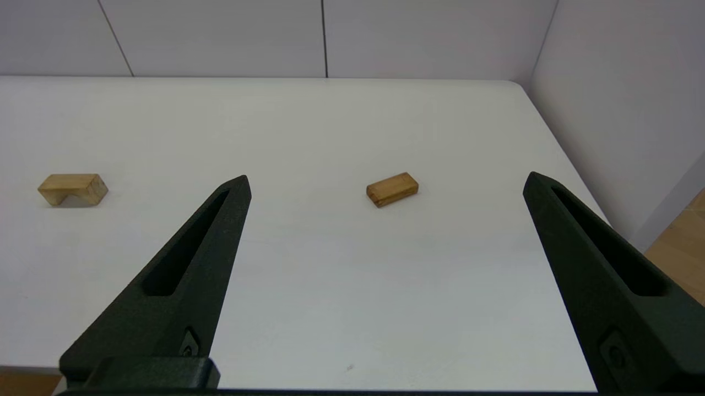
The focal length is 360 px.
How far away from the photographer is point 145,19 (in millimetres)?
650

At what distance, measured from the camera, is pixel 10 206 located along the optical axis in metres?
0.449

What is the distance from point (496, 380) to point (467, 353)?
1.16 inches

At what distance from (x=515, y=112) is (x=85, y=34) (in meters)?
0.812

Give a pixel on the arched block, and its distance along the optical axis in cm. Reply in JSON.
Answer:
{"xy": [72, 188], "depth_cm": 42.2}

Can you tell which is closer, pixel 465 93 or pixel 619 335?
pixel 619 335

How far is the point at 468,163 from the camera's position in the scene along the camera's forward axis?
50.4 cm

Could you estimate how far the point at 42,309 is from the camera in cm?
34.0

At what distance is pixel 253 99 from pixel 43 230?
1.232 ft

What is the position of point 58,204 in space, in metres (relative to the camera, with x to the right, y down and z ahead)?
(-0.373, 0.005, 0.447)

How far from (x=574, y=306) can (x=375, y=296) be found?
264mm

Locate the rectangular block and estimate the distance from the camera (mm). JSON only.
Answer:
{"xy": [392, 188], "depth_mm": 439}

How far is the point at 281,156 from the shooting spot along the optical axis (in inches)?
20.50

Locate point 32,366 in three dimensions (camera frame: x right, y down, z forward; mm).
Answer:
(-271, 140, 300)

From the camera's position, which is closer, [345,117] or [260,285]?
[260,285]

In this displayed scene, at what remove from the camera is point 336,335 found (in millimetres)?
317

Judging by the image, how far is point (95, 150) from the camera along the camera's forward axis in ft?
1.769

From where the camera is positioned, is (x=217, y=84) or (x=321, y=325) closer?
(x=321, y=325)

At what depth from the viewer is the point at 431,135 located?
559mm
